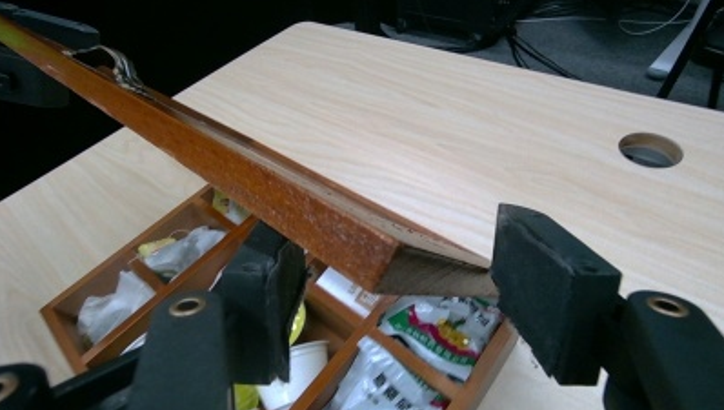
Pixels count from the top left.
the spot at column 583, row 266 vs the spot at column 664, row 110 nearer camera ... spot at column 583, row 266
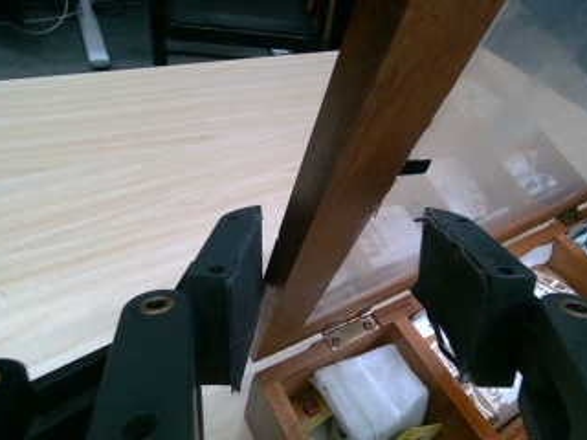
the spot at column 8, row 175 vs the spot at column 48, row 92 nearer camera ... spot at column 8, row 175
